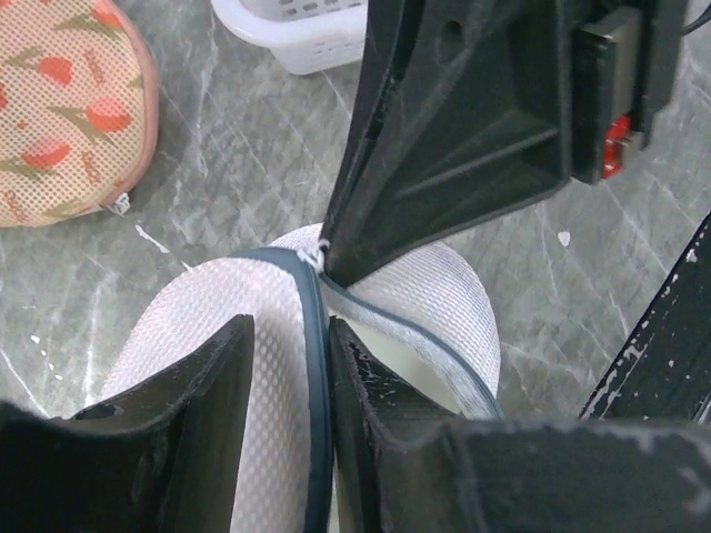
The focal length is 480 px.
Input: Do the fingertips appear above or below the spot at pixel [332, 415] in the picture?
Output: Above.
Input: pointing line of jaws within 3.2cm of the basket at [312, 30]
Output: Yes.
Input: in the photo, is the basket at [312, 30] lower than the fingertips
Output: No.
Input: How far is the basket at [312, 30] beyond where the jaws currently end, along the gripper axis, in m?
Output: 0.16m.
